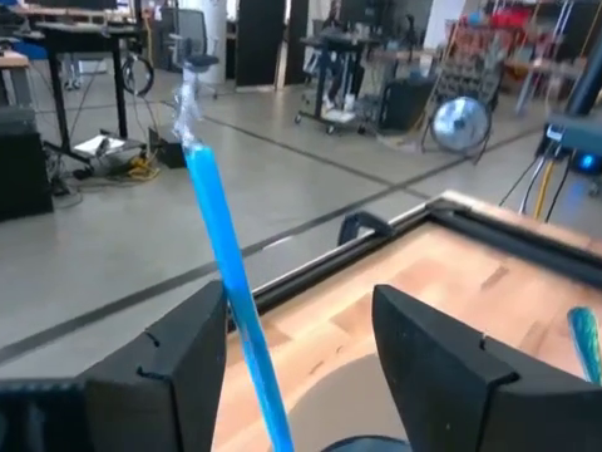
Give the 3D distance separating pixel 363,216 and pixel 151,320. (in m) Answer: 1.25
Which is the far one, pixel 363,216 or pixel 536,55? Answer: pixel 536,55
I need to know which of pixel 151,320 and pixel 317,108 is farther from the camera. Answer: pixel 317,108
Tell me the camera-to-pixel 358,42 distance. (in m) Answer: 4.03
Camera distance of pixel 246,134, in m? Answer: 4.03
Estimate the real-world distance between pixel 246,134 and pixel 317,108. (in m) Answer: 0.88
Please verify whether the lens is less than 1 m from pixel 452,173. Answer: No
